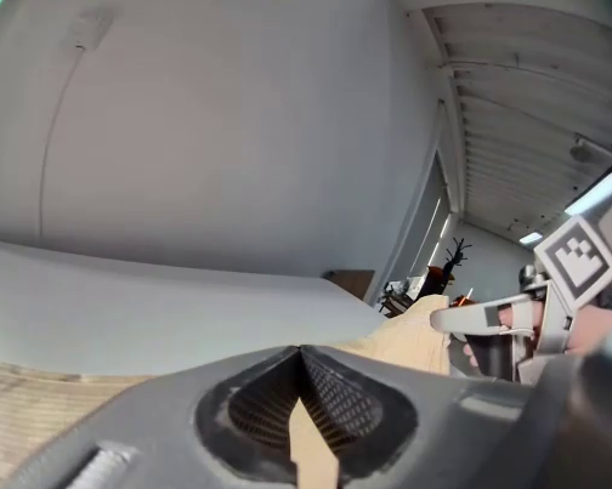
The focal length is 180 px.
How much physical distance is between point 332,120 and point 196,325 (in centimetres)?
74.6

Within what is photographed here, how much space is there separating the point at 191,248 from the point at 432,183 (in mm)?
2749

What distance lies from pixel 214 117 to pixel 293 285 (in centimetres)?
50.2

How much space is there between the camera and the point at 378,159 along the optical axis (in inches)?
34.93

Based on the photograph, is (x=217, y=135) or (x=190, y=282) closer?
(x=190, y=282)

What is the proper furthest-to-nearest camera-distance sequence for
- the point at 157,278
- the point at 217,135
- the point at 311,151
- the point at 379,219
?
1. the point at 379,219
2. the point at 311,151
3. the point at 217,135
4. the point at 157,278

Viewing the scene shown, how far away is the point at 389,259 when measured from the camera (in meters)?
1.49

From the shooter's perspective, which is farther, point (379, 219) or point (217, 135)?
point (379, 219)

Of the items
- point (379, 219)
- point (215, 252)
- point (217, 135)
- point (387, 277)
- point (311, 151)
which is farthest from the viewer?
point (387, 277)

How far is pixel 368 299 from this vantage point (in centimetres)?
150.9

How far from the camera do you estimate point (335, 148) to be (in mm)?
676

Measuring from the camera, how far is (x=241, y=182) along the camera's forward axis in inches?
19.59

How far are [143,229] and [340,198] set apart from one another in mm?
721

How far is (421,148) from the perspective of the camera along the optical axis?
1.23 m

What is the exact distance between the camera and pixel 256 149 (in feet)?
1.61

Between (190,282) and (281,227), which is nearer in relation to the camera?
(190,282)

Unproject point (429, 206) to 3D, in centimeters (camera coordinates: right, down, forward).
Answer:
(176.3, -56.1, 235.2)

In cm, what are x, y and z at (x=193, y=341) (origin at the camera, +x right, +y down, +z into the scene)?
(-15.6, 13.4, 20.9)

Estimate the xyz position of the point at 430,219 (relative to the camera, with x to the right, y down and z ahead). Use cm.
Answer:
(197.1, -42.9, 260.8)

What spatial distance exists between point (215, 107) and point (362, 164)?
65.6 centimetres

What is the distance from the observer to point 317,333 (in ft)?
1.10

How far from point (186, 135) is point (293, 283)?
48.8cm

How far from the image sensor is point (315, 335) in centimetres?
32.5
